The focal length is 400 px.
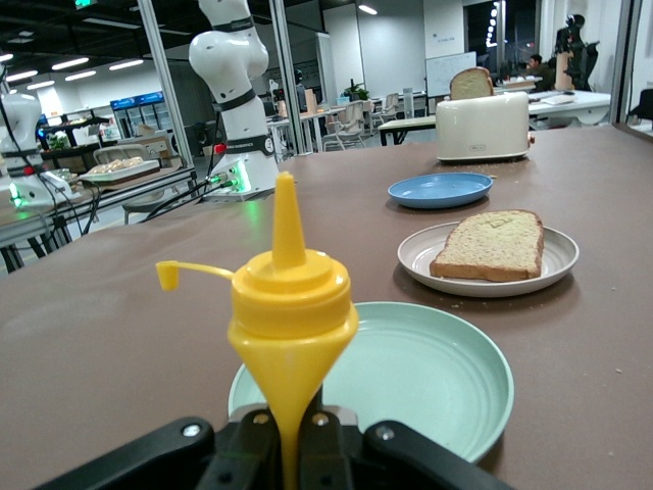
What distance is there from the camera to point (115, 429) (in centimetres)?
30.3

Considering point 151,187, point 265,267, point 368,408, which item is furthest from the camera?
point 151,187

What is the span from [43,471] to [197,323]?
190 mm

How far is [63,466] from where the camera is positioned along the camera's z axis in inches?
10.90

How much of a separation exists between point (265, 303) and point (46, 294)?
632mm

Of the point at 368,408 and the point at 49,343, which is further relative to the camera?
the point at 49,343

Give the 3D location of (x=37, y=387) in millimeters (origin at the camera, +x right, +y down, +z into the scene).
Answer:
(-276, 133, 371)

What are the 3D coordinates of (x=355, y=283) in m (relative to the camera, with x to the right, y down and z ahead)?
(0.032, 0.045, 0.483)

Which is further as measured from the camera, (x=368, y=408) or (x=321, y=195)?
(x=321, y=195)

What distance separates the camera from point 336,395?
299 mm

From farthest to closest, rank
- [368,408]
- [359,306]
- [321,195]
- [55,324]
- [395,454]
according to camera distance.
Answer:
[321,195], [55,324], [359,306], [368,408], [395,454]

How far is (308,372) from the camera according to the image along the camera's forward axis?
113 millimetres

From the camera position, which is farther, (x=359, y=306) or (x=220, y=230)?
(x=220, y=230)

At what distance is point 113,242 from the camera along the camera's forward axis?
2.657ft

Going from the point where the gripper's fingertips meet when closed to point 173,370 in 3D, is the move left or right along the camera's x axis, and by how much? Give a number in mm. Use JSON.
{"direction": "left", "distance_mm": 134}

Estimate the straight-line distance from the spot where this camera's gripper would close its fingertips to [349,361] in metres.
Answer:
0.176

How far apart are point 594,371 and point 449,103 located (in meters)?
0.889

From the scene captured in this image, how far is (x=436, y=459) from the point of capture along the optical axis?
9.8cm

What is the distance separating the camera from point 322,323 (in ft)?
0.372

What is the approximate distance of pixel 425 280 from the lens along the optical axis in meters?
0.425

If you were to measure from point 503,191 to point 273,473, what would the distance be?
29.88 inches

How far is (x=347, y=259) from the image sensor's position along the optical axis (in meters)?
0.551

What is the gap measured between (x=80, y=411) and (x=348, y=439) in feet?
1.036

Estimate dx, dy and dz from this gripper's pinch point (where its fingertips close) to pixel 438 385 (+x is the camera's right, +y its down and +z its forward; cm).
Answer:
(9.2, 4.3, 12.9)

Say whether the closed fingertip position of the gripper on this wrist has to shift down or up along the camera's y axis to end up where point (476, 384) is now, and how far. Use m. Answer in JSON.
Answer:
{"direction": "down", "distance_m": 0.040}

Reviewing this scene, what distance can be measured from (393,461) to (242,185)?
991 millimetres

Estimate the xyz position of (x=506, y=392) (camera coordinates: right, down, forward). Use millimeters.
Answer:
(115, 95, 255)
